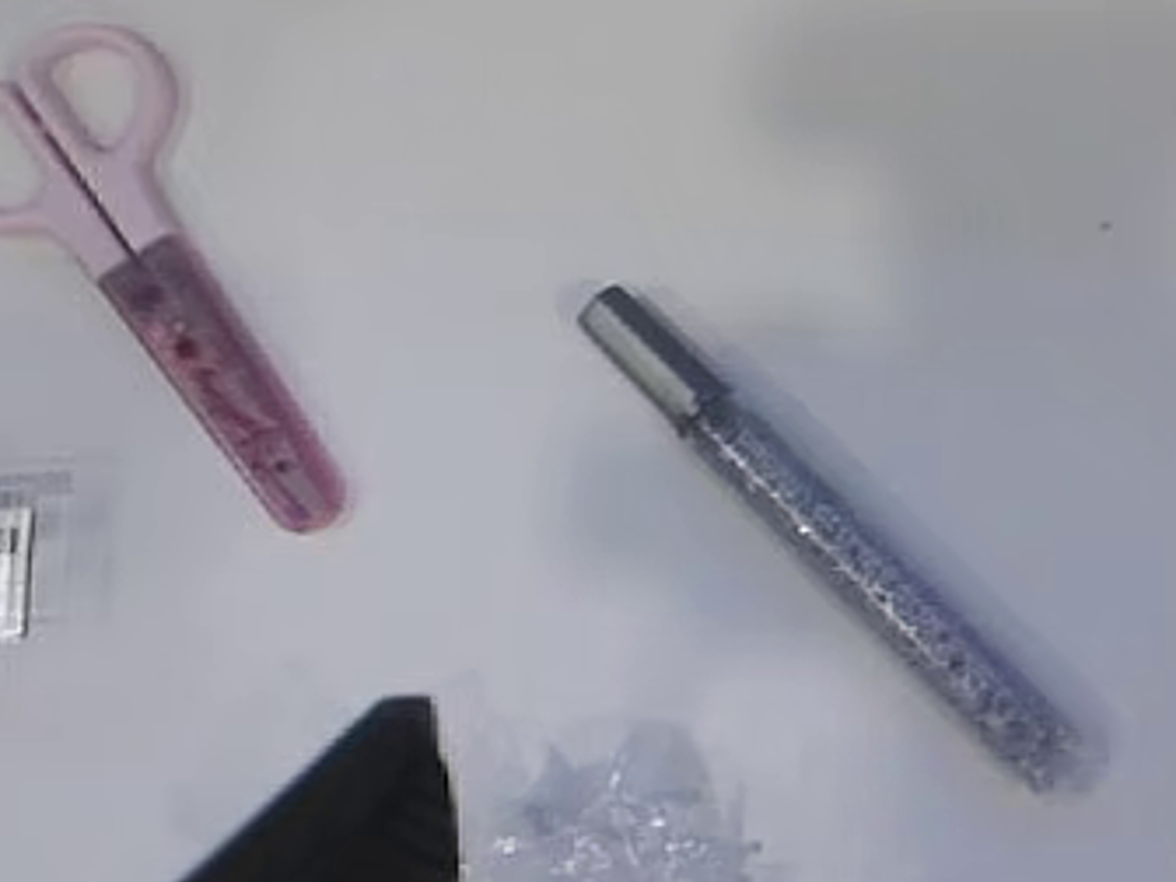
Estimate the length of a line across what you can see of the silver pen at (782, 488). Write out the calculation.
Physical size: about 13.1 cm
Endpoints: (591, 297), (1076, 782)
Size in pixels = sqrt((1076 - 591)^2 + (782 - 297)^2) = 686 px
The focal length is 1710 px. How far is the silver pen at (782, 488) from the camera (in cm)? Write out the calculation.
Distance from the camera = focal length * physical size / size in pixels = 1710 * 13.1 / 686 = 32.7 cm
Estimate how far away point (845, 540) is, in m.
0.323
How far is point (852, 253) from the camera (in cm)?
35.0
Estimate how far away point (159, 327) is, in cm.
34.7
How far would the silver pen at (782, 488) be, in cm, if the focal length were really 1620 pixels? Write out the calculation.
Distance from the camera = focal length * physical size / size in pixels = 1620 * 13.1 / 686 = 30.9 cm
